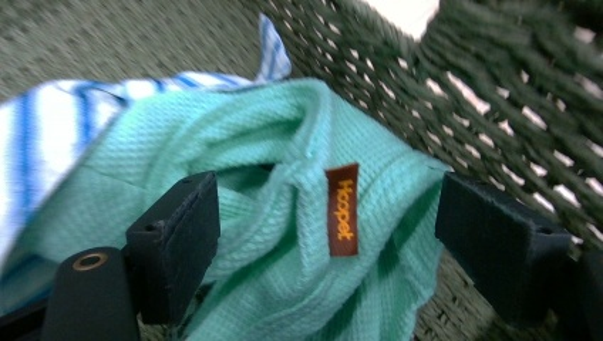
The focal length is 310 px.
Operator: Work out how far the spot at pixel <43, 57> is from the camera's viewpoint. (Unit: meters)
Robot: Its depth is about 0.184 meters.
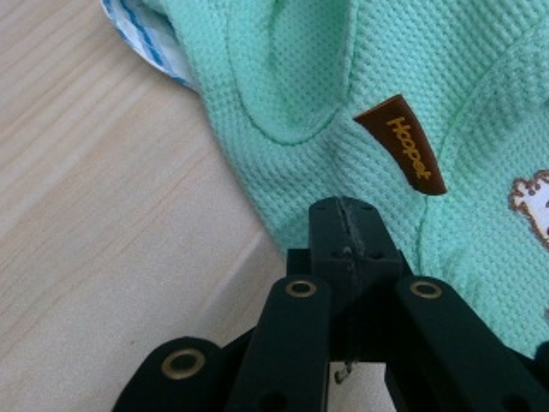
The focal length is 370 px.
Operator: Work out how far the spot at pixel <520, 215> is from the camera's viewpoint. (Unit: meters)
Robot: Its depth is about 0.097 meters.
